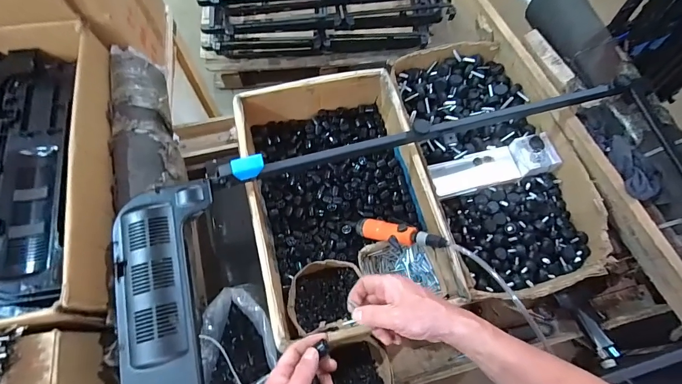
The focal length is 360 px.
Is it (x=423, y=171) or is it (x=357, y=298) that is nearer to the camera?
(x=357, y=298)

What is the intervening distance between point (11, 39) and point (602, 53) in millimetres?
1284

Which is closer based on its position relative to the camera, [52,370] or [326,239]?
[52,370]

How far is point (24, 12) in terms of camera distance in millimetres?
715

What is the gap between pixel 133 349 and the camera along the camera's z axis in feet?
1.731

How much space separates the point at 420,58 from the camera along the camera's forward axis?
0.873m

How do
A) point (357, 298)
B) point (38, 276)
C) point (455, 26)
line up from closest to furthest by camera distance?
point (357, 298), point (38, 276), point (455, 26)

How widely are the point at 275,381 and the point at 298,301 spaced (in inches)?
11.13

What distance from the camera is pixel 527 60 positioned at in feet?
2.682

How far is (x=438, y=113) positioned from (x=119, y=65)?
71.5 centimetres

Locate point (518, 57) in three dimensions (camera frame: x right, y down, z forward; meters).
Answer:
(0.415, -0.314, 0.839)

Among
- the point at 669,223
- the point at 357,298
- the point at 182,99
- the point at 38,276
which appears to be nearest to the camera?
the point at 357,298

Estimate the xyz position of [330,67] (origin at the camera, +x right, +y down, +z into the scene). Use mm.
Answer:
(-50, -592, 1696)

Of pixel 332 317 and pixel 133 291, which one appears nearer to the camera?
pixel 133 291

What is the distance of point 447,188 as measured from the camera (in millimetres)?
962

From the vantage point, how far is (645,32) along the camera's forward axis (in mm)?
843

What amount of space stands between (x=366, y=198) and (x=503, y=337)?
45.0cm

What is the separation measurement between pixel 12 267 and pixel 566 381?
818mm

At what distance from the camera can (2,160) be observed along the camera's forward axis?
657mm

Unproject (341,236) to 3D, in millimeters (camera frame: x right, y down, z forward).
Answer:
(1, 100, 810)

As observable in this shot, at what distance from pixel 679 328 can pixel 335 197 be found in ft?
2.471

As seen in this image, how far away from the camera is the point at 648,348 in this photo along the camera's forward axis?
0.810 m

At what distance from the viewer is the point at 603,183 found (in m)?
0.734
